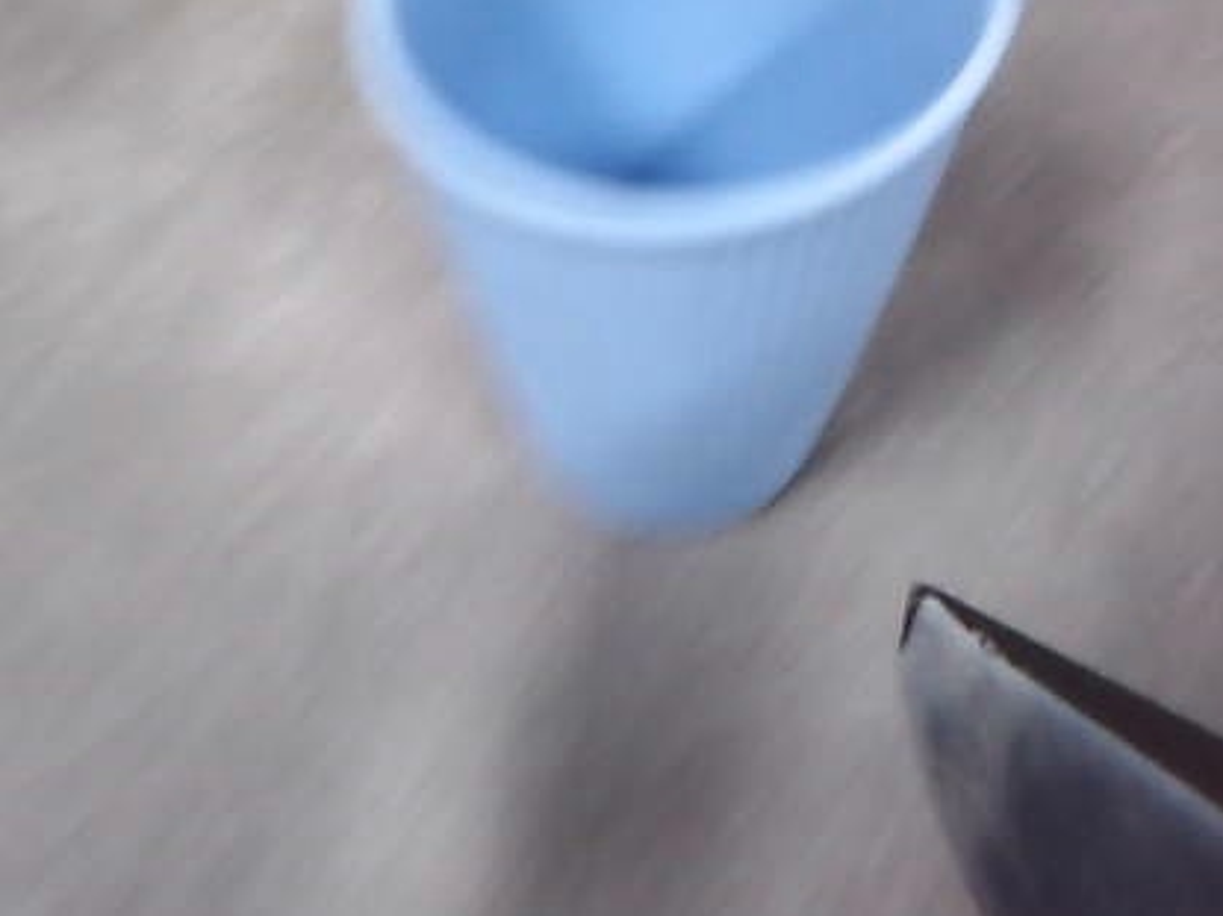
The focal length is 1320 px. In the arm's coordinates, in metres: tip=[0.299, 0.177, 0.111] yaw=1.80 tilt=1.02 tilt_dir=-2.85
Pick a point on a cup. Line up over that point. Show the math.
Cup: at (694, 134)
Going straight down, the gripper lands at: (503, 894)
Gap right in the image ≈ 0.039 m
Gap up in the image ≈ 0.105 m
Image right, in the arm's axes = (cos(yaw), sin(yaw)) = (cos(1.80), sin(1.80)) = (-0.227, 0.974)
Image up, in the arm's axes = (-sin(yaw), cos(yaw)) = (-0.974, -0.227)
Move = gap right * image right + gap up * image up = 0.039 * (-0.227, 0.974) + 0.105 * (-0.974, -0.227) = (-0.111, 0.014) m
Goal = tip + move = (0.299, 0.177) + (-0.111, 0.014) = (0.188, 0.191) m
Distance to move = sqrt((-0.111)^2 + 0.014^2) = 0.112 m
Lined up already (within 0.02 m)? 0.112 >= 0.02, so no
